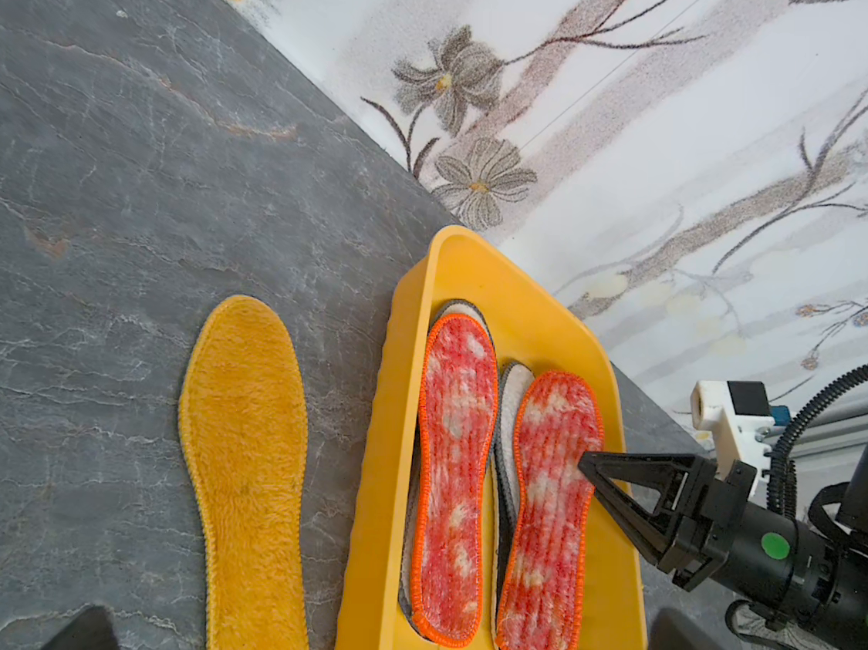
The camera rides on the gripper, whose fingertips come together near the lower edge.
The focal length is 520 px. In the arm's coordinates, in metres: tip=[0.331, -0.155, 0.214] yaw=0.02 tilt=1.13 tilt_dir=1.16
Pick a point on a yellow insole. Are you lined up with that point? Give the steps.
Yellow insole: at (244, 416)
Where the gripper would land if lowered straight down: (93, 641)
Offset right in the picture ≈ 0.054 m
Offset up in the picture ≈ 0.109 m
Picture right, in the arm's axes = (cos(yaw), sin(yaw)) = (cos(0.02), sin(0.02)) = (1.000, 0.020)
Picture up, in the arm's axes = (-sin(yaw), cos(yaw)) = (-0.020, 1.000)
Move = offset right × picture right + offset up × picture up = 0.054 × (1.000, 0.020) + 0.109 × (-0.020, 1.000) = (0.052, 0.110) m
Target = tip + move = (0.331, -0.155) + (0.052, 0.110) = (0.383, -0.045) m
Length of the move = √(0.052² + 0.110²) = 0.122 m
Lined up (within 0.02 m)? 0.122 ≥ 0.02, so no
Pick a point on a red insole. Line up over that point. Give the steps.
Red insole: at (557, 429)
Where the gripper would land if lowered straight down: (93, 641)
Offset right in the picture ≈ 0.298 m
Offset up in the picture ≈ 0.142 m
Picture right, in the arm's axes = (cos(yaw), sin(yaw)) = (cos(0.02), sin(0.02)) = (1.000, 0.020)
Picture up, in the arm's axes = (-sin(yaw), cos(yaw)) = (-0.020, 1.000)
Move = offset right × picture right + offset up × picture up = 0.298 × (1.000, 0.020) + 0.142 × (-0.020, 1.000) = (0.295, 0.148) m
Target = tip + move = (0.331, -0.155) + (0.295, 0.148) = (0.626, -0.007) m
Length of the move = √(0.295² + 0.148²) = 0.330 m
Lined up to begin with (within 0.02 m)? 0.330 ≥ 0.02, so no
